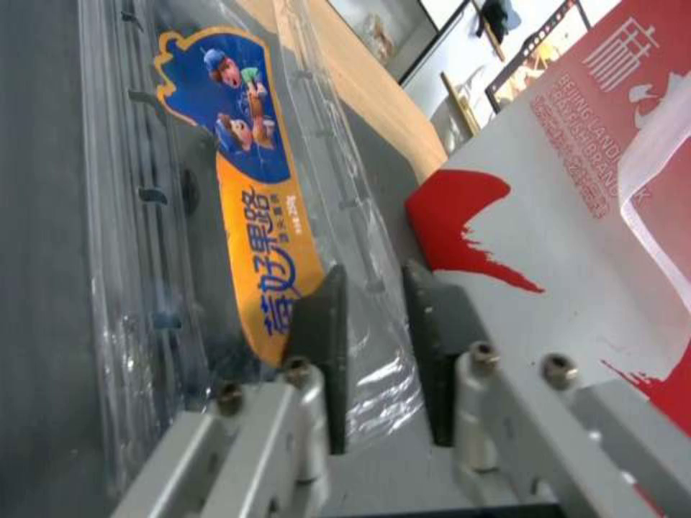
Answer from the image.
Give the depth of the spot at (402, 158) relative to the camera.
18.4 in
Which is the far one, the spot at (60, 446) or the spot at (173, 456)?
The spot at (60, 446)
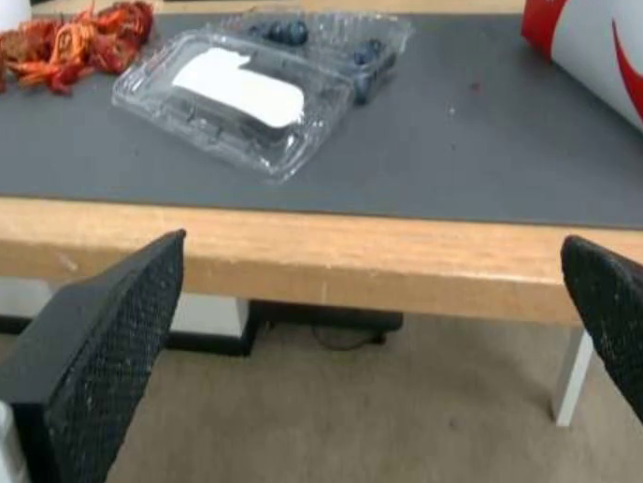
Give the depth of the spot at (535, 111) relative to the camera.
14.6 in
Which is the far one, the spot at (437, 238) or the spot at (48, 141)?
The spot at (48, 141)
